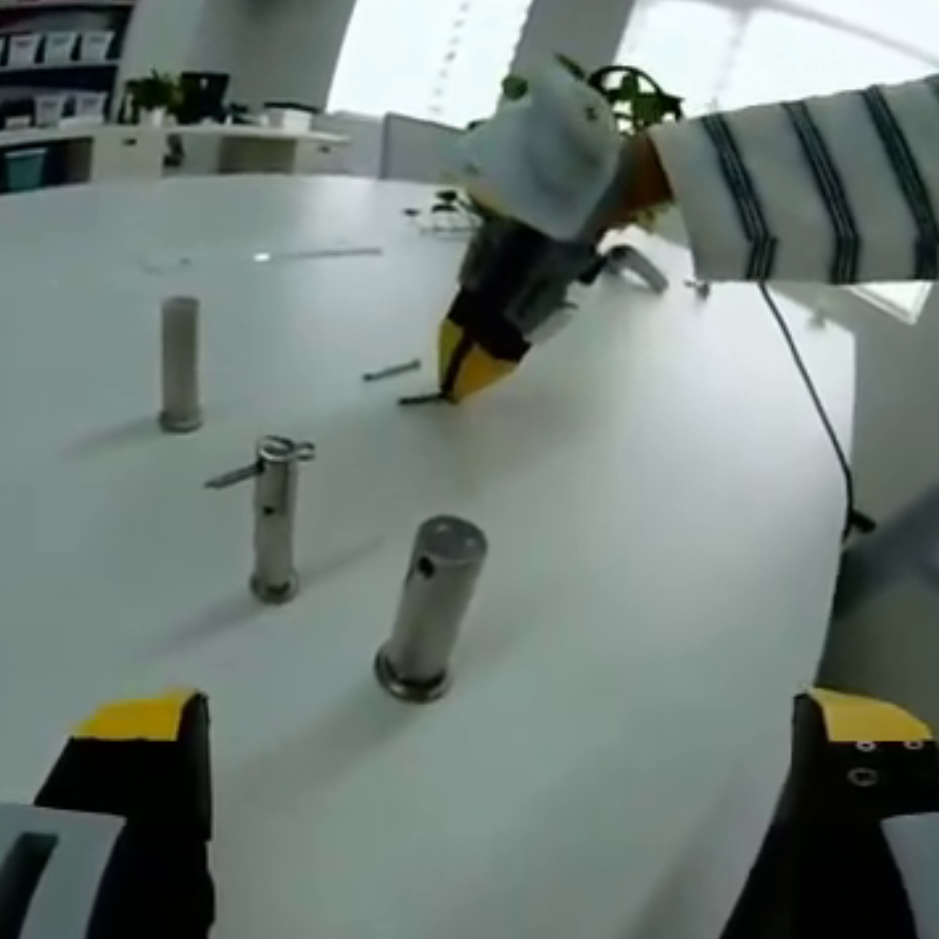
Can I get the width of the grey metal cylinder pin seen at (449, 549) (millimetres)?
19 millimetres
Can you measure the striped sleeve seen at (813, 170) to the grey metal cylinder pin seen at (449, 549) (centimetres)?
26.3 centimetres
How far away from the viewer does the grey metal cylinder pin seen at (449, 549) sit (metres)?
0.146 metres
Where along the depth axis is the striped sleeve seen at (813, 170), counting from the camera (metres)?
0.228 metres
